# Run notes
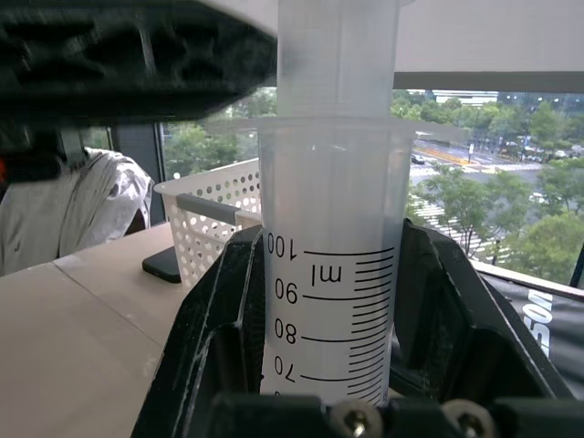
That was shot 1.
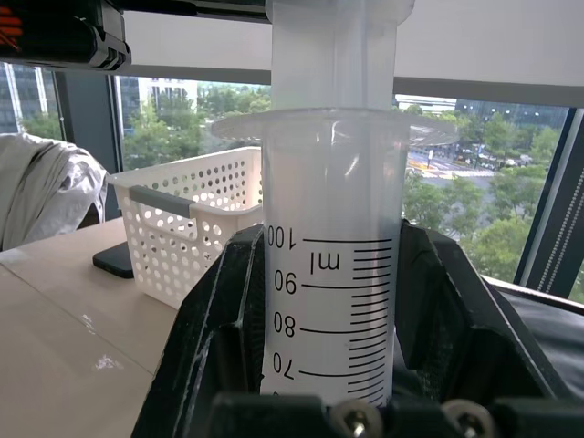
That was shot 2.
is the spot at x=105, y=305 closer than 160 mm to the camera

No.

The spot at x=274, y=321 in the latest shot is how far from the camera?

87 mm.

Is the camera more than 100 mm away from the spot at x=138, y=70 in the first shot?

No.

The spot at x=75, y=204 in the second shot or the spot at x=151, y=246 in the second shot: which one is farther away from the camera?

The spot at x=75, y=204 in the second shot.

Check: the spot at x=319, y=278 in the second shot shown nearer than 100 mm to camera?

Yes.

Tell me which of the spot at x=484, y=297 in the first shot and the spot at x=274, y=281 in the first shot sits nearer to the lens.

The spot at x=484, y=297 in the first shot.

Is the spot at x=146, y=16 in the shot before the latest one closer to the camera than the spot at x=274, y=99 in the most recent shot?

Yes.

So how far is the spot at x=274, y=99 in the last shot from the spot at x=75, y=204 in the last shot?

759 mm.

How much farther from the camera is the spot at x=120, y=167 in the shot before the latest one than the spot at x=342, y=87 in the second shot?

700 mm.

